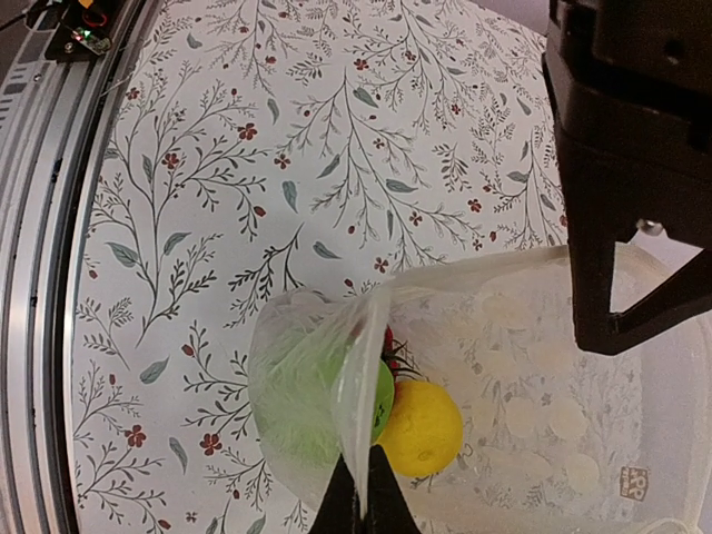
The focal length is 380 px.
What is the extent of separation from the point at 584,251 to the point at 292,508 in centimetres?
30.7

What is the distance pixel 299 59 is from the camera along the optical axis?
0.372m

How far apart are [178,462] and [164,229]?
192 millimetres

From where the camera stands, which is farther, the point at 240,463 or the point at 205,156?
the point at 205,156

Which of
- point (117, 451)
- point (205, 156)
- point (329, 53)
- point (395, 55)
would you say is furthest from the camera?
point (395, 55)

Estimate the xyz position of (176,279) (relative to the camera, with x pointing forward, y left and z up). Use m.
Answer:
(0.285, 0.148, -0.012)

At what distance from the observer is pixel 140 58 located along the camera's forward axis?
313 millimetres

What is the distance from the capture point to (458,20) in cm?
48.5

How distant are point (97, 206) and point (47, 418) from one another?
188mm

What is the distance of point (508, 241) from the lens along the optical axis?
0.405 metres

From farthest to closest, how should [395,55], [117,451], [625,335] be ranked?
[395,55] → [117,451] → [625,335]

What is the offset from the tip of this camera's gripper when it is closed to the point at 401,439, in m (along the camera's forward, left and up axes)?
(0.157, -0.030, -0.073)

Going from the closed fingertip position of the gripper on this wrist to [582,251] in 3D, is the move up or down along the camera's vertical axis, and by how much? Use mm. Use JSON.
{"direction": "up", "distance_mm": 55}

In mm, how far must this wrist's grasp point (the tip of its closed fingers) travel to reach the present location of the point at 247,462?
226

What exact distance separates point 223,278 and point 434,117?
0.293 metres

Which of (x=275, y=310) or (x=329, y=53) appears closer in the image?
(x=275, y=310)

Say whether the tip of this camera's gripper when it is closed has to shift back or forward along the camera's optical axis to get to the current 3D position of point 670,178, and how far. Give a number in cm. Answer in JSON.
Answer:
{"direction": "back", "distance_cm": 4.9}

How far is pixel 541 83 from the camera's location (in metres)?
0.512

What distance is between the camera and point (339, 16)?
1.340ft

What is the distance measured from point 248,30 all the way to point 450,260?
33.9cm

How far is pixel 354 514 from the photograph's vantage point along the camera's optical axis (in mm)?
63

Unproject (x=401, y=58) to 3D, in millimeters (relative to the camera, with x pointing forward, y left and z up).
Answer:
(420, -54, 255)

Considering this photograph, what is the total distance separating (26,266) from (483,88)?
55.8cm

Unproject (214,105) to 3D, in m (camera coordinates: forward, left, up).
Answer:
(0.329, 0.139, 0.155)

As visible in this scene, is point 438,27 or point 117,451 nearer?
point 117,451

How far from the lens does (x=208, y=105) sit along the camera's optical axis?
1.073ft

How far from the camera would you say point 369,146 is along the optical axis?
37.3 cm
